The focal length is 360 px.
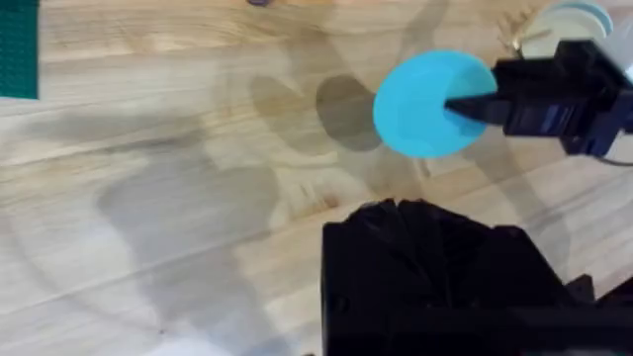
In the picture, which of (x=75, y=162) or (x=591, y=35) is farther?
(x=591, y=35)

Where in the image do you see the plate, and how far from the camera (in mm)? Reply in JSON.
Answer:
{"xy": [425, 104], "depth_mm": 346}

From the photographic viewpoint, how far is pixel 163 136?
0.399m

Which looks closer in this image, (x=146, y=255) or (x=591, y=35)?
(x=146, y=255)

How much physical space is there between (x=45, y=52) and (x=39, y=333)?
0.911 ft

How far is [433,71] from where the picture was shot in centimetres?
32.7

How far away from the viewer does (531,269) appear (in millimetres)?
140

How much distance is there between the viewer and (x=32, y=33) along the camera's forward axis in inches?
13.63

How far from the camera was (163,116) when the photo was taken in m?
0.399

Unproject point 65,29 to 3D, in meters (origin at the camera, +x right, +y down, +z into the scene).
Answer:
(-0.247, -0.152, 0.359)

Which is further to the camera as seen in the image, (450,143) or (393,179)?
(393,179)

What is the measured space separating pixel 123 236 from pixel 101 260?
3.1 cm

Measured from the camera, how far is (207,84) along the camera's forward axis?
16.42 inches

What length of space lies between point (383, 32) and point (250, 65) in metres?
0.207

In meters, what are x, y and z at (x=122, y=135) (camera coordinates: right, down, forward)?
(-0.203, -0.049, 0.383)

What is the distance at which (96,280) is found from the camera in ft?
1.236

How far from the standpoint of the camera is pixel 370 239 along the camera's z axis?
15.8cm

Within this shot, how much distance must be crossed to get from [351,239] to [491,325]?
0.065 metres
